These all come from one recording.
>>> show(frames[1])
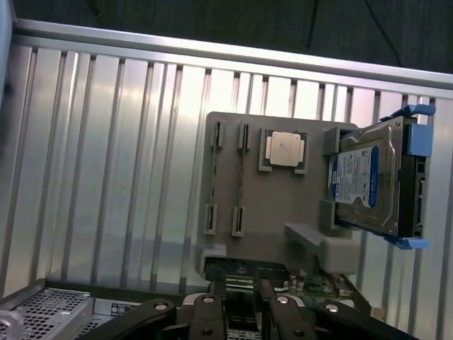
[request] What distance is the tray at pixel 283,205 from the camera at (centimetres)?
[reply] Its depth is about 37.0 cm.
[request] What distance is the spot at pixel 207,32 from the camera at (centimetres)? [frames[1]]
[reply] The spot at pixel 207,32 sits about 125.1 cm away.
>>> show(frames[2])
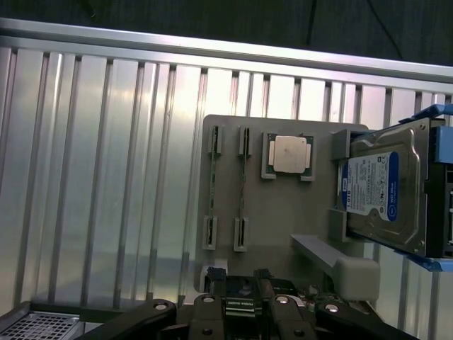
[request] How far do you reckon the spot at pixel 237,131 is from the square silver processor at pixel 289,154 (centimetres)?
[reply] That's roughly 6.9 cm.
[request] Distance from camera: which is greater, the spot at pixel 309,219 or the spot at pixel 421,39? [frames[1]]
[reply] Farther: the spot at pixel 421,39
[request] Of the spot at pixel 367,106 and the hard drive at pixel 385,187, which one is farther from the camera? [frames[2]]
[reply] The spot at pixel 367,106.
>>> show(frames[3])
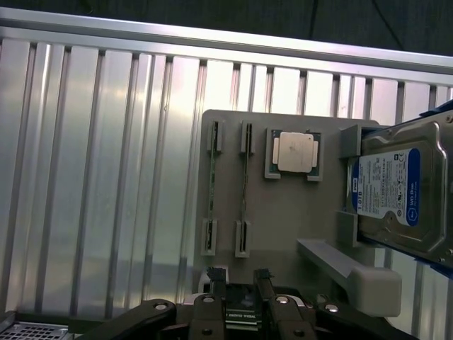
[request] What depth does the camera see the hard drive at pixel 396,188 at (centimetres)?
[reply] About 22.5 cm from the camera.
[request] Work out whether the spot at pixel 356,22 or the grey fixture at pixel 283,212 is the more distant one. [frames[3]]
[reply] The spot at pixel 356,22 is more distant.
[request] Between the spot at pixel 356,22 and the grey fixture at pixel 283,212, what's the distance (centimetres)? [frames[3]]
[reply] Approximately 128.0 cm.
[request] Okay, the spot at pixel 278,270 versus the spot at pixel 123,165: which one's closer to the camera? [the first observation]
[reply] The spot at pixel 278,270 is the nearer one.
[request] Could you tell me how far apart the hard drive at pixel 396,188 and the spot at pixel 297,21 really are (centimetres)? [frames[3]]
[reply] Best guess: 121.5 cm.
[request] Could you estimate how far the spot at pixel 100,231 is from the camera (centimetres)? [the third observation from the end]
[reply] The camera is 37.3 cm from the spot at pixel 100,231.
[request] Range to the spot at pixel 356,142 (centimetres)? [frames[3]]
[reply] Maybe 28.4 cm.
